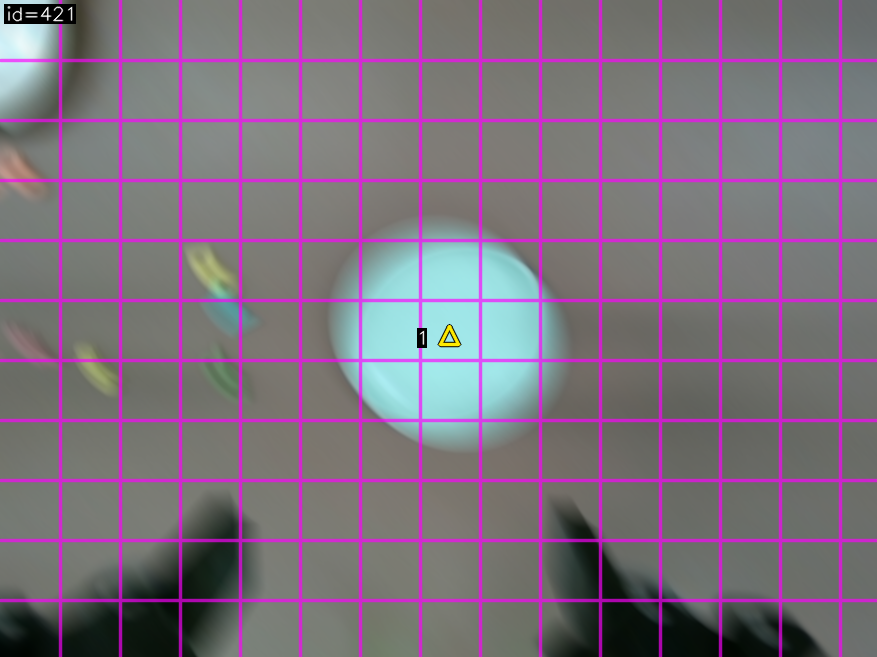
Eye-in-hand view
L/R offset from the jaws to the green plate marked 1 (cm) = 2.1 to the right
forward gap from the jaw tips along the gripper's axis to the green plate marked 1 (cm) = 35.5
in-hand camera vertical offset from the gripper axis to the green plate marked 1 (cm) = 1.4 up
